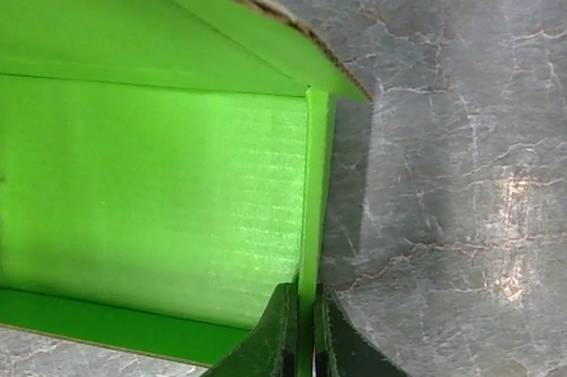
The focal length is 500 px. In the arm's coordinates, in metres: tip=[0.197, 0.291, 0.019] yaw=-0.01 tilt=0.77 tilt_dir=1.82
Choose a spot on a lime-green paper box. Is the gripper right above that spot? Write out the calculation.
Lime-green paper box: at (128, 113)
Where the gripper would land: (305, 299)
Gap right in the image ≈ -0.058 m
Gap up in the image ≈ 0.056 m
Image right, in the arm's axes = (cos(yaw), sin(yaw)) = (cos(-0.01), sin(-0.01)) = (1.000, -0.010)
Image up, in the arm's axes = (-sin(yaw), cos(yaw)) = (0.010, 1.000)
Move = gap right × image right + gap up × image up = -0.058 × (1.000, -0.010) + 0.056 × (0.010, 1.000) = (-0.057, 0.057) m
Goal = tip + move = (0.197, 0.291) + (-0.057, 0.057) = (0.140, 0.348) m
Length of the move = √((-0.057)² + 0.057²) = 0.081 m
Lined up (within 0.02 m)? 0.081 ≥ 0.02, so no
